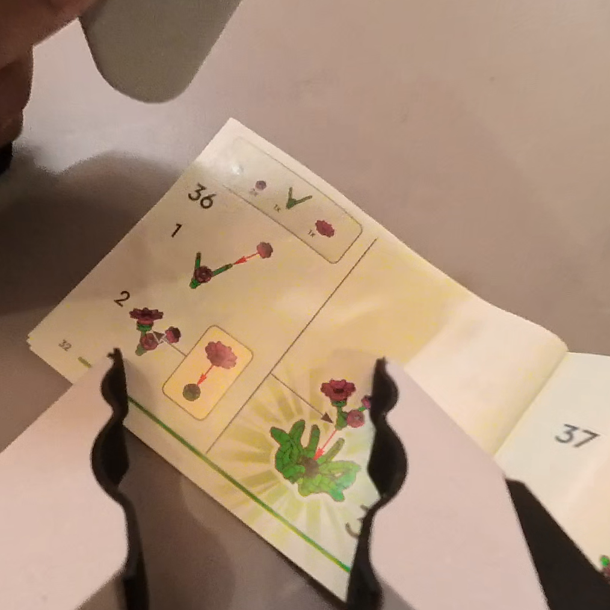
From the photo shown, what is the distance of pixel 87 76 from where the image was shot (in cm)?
19.0

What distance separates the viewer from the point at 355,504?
13.8cm

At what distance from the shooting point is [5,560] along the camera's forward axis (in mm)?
61

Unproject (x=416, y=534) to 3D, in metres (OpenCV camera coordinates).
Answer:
(0.018, 0.037, 0.074)

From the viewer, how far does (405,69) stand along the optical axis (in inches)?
8.13

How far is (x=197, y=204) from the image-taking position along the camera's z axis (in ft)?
0.571

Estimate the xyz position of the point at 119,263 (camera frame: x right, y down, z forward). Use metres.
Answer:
(-0.063, -0.013, 0.162)

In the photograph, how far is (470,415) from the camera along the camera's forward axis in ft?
0.466

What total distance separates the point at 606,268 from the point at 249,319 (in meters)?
0.121

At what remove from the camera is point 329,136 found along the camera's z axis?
0.191m

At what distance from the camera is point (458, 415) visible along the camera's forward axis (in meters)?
0.143

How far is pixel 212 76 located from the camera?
19.6cm

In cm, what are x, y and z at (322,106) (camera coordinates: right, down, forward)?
(0.5, -6.9, 19.6)

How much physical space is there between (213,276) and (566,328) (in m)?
0.117
